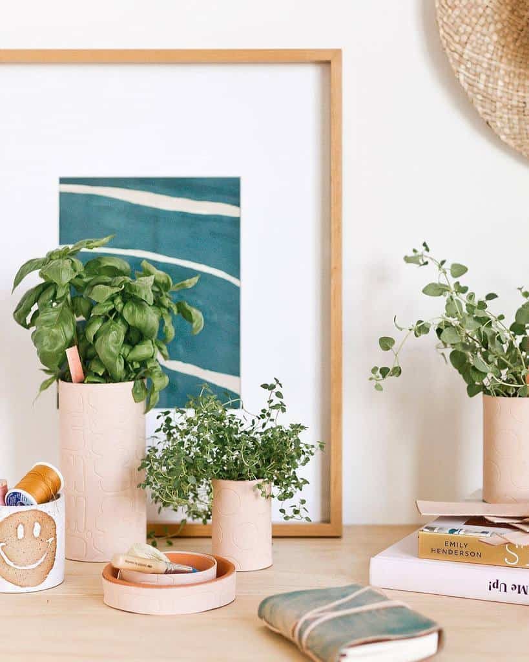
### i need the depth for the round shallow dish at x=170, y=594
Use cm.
103.5 centimeters

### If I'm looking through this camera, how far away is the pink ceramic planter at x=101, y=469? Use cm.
119.0 centimeters

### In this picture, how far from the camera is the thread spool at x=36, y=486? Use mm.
1115 millimeters

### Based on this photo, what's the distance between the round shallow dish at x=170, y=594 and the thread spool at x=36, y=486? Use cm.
17.6 centimeters

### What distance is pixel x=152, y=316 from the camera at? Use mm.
1172 millimeters

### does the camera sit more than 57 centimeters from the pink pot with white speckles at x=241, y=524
Yes

